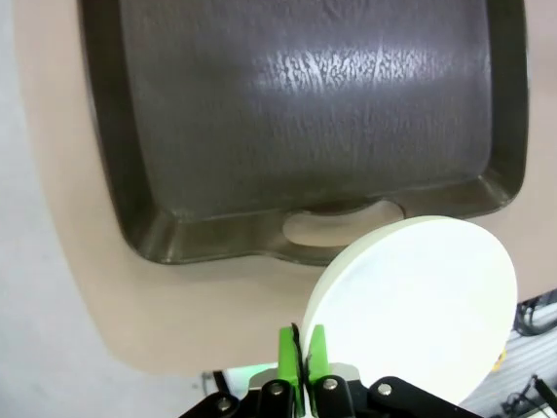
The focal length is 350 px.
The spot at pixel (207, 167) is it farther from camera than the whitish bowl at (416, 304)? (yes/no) yes
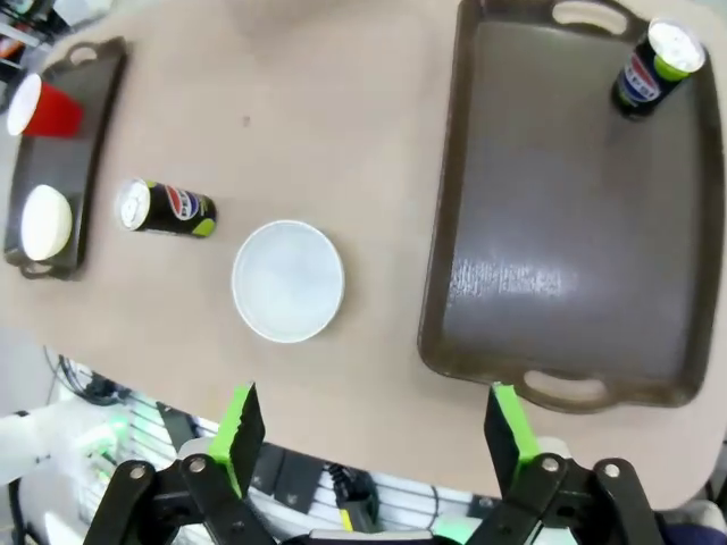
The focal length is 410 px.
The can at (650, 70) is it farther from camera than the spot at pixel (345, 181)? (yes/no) no
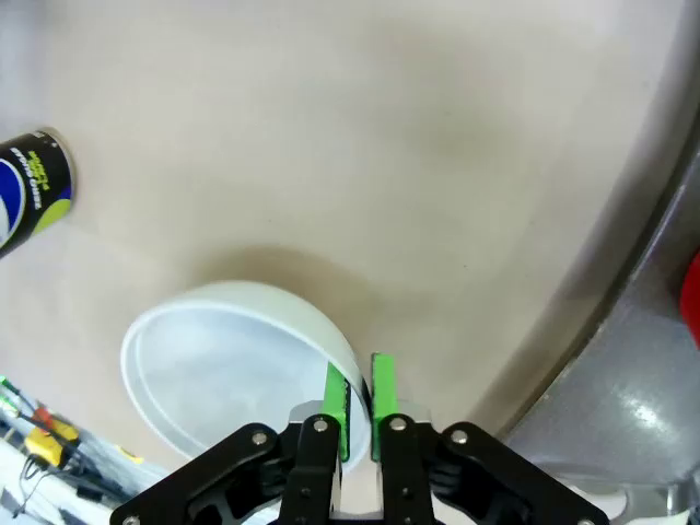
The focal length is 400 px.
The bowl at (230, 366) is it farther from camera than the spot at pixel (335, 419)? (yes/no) yes
